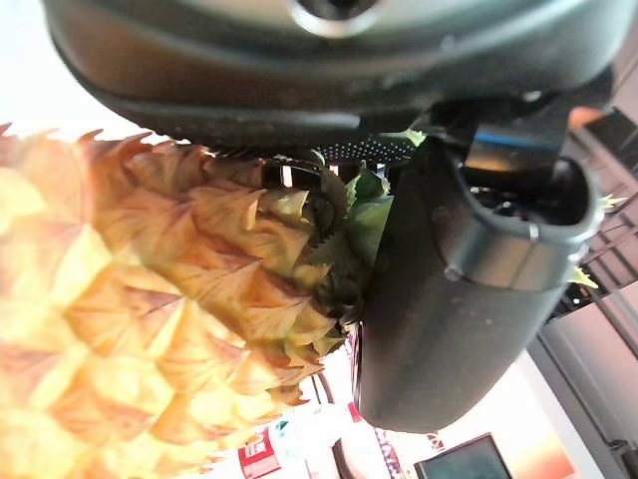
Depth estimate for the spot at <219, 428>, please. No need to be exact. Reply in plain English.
The spot at <219, 428> sits 8 cm from the camera.
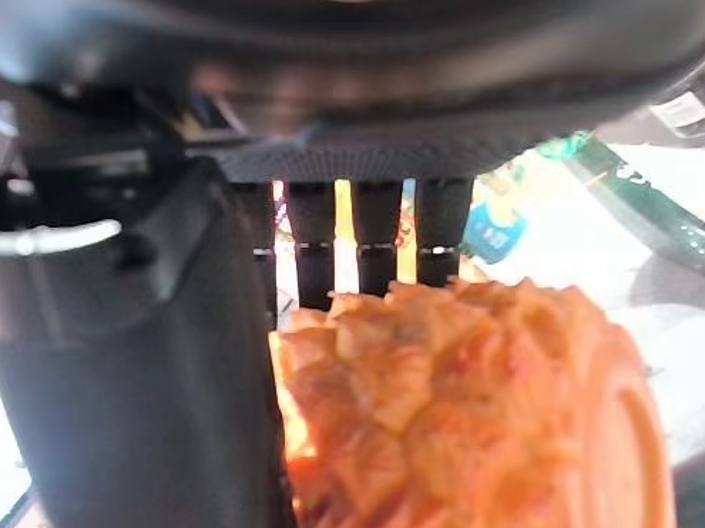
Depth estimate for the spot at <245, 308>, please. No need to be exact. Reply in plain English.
The spot at <245, 308> sits 6 cm from the camera.
